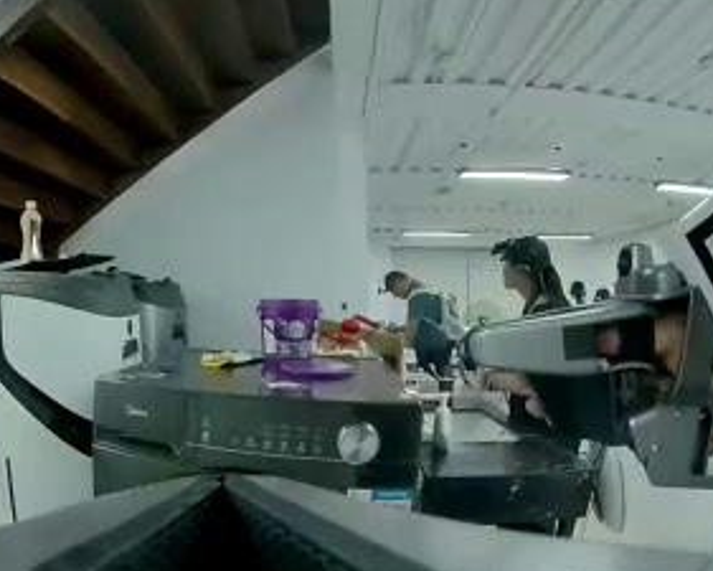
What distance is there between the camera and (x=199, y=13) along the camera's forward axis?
53.04 inches

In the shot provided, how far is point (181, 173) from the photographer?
1.949 meters

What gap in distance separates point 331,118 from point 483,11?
1.082 metres

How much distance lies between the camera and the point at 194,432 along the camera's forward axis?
579 millimetres

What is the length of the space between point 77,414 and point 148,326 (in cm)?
76.0

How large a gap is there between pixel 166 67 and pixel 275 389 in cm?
158.1

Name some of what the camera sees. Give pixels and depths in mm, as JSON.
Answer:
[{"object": "round knob", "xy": [361, 445], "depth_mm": 585}, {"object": "wooden staircase", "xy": [72, 34], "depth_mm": 918}]

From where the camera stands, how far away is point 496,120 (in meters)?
3.438

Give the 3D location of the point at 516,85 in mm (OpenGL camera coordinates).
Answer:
(1281, 1484, -2849)

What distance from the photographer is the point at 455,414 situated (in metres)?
1.656

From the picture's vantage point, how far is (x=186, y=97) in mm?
1747

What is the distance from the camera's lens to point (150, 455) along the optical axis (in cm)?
57.4

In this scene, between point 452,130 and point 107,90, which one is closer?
point 107,90

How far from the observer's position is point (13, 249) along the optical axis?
1.553m

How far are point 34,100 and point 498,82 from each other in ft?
9.818

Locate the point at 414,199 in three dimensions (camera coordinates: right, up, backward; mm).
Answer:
(735, 1051, -4871)

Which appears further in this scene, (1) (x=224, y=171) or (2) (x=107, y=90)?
(1) (x=224, y=171)

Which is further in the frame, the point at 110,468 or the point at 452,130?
the point at 452,130
